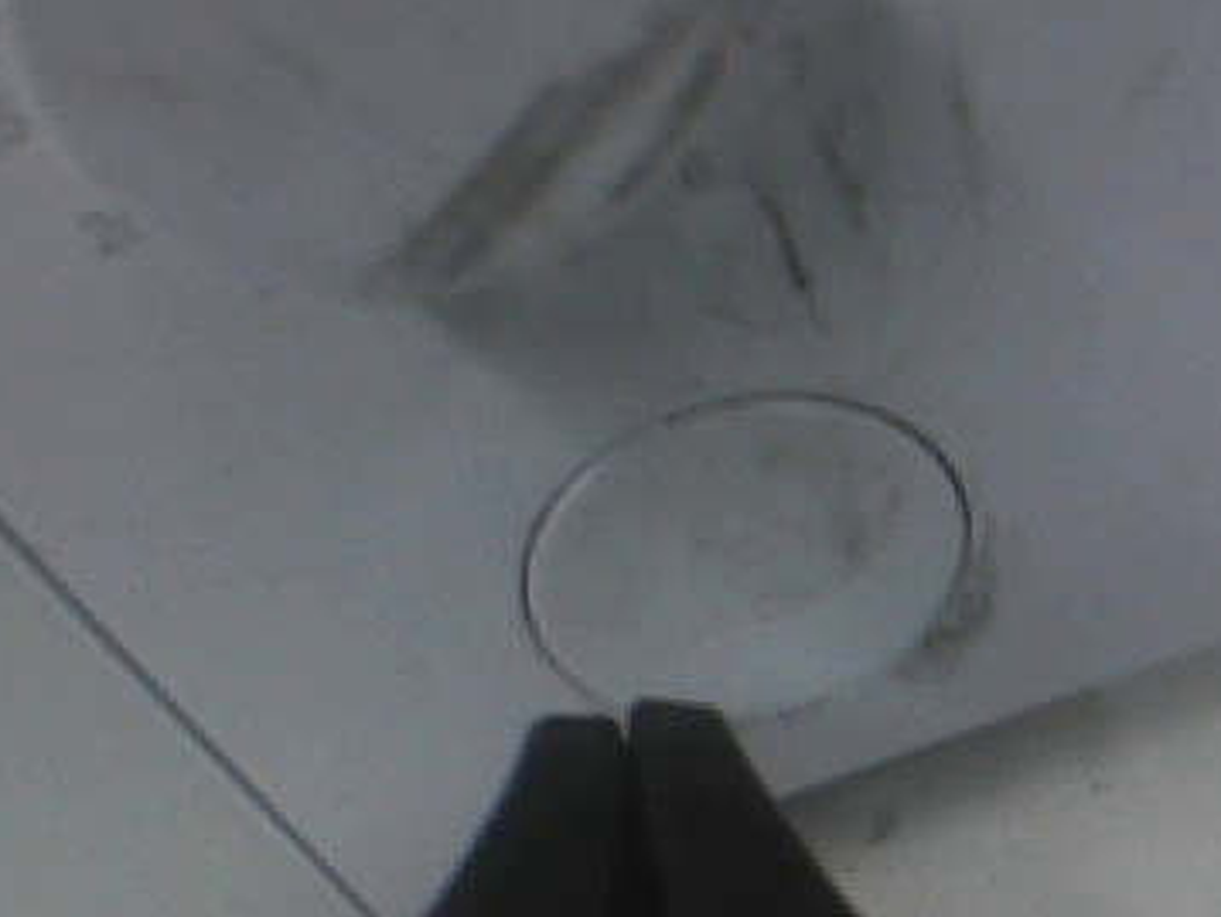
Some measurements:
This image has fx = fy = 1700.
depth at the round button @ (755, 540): 134 millimetres
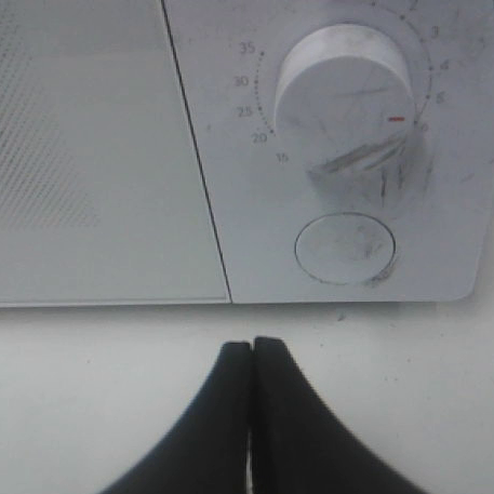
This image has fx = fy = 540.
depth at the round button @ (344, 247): 197 millimetres
